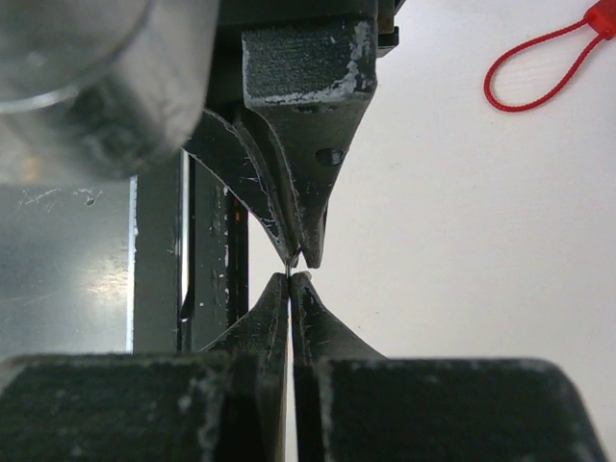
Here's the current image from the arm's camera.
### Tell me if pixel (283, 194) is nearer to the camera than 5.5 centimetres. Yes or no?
No

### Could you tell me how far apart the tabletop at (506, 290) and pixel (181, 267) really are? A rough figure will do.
I get 33 centimetres.

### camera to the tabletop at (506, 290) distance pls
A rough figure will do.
About 38 centimetres from the camera.

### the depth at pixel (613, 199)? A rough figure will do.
Maybe 37 centimetres.

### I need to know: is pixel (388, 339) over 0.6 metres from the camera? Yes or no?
No

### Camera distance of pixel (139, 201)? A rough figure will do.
Approximately 49 centimetres.

